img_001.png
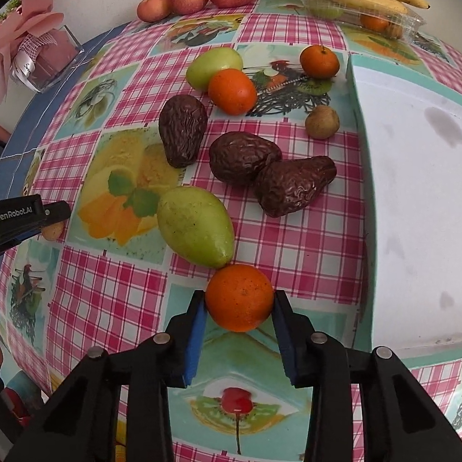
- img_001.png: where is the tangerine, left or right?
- Right.
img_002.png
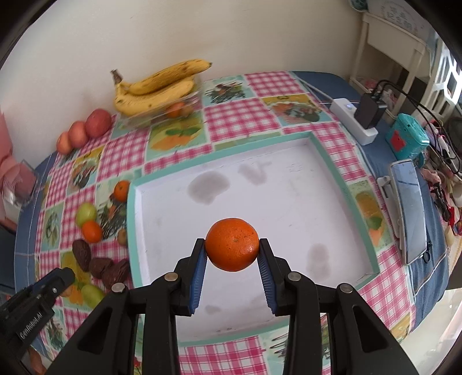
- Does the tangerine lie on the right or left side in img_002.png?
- Left.
